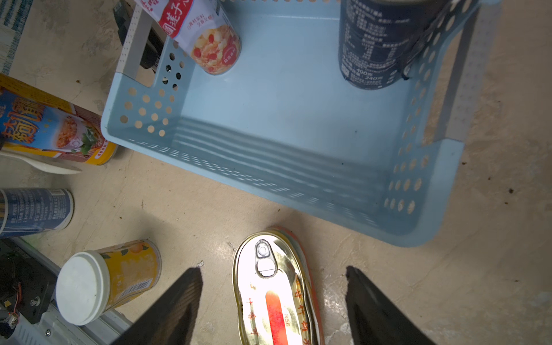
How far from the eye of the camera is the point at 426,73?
0.16m

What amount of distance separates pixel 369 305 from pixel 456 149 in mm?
100

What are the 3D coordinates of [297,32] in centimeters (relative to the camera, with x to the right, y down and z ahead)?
(3.1, -15.9, 23.9)

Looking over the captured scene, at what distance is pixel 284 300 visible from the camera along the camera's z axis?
0.17 meters

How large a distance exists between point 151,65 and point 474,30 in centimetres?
31.9

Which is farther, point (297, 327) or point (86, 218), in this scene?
point (86, 218)

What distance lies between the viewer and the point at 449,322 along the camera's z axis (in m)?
0.17

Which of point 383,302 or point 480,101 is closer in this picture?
point 383,302

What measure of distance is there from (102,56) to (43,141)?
231 mm

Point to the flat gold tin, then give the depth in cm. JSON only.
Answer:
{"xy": [277, 298], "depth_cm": 17.2}

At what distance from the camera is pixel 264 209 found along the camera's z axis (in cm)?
23.0

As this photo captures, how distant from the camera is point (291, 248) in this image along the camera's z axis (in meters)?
0.17

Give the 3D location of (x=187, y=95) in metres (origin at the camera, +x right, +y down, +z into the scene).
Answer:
(-0.121, -0.100, 0.276)

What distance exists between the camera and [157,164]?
0.29m

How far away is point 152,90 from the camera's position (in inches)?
9.15

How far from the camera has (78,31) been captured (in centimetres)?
39.0

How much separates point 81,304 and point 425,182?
32.2 centimetres

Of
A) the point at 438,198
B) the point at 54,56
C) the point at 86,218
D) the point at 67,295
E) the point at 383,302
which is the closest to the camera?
the point at 383,302
